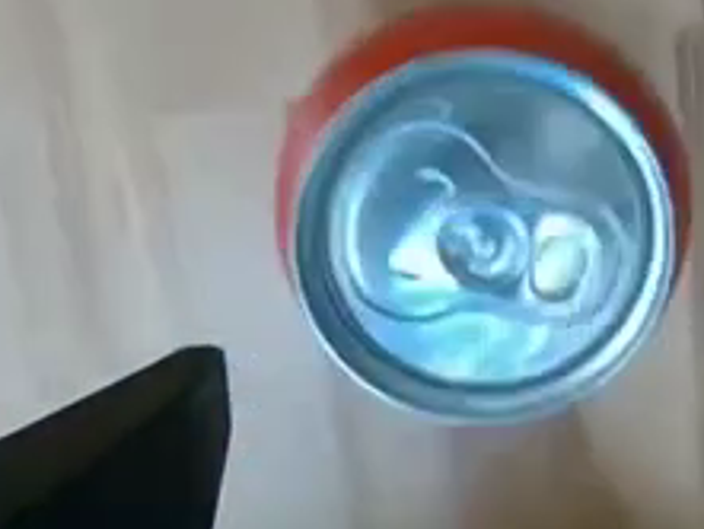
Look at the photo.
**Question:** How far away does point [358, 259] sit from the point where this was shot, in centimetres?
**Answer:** 14.9 cm

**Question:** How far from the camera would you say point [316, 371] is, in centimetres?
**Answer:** 28.8 cm

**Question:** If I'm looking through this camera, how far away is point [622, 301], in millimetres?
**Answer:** 147 mm

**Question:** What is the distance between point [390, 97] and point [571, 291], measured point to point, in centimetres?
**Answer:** 3.8 cm

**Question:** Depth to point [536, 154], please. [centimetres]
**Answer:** 14.3 cm

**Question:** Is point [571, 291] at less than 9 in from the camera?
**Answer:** Yes

